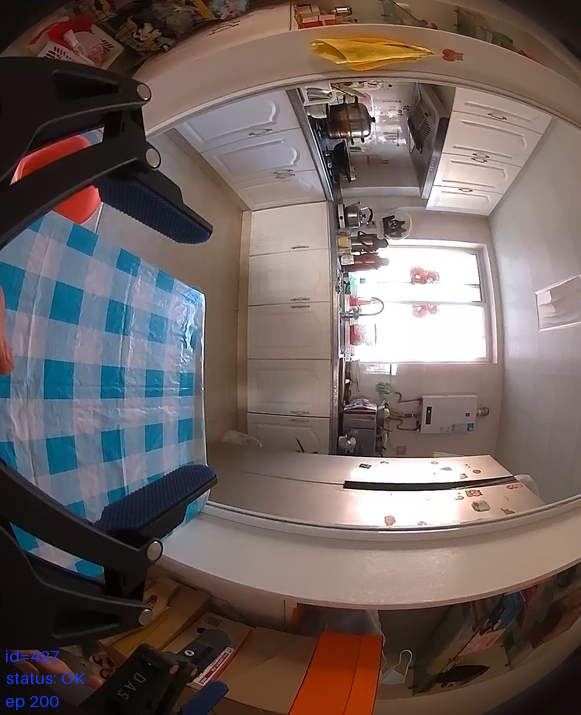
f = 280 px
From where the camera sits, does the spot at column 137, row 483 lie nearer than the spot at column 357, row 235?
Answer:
Yes
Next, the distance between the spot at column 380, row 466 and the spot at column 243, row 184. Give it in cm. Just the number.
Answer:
199.8
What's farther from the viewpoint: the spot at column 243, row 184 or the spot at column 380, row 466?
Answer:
spot at column 243, row 184
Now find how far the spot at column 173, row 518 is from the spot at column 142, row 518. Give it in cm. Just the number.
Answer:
1.3
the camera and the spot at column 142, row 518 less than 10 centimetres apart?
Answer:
Yes
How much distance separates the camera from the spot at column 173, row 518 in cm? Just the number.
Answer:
7.8
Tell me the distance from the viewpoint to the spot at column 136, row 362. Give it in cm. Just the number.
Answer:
45.1
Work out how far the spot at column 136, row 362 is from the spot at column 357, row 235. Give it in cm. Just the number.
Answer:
219.6
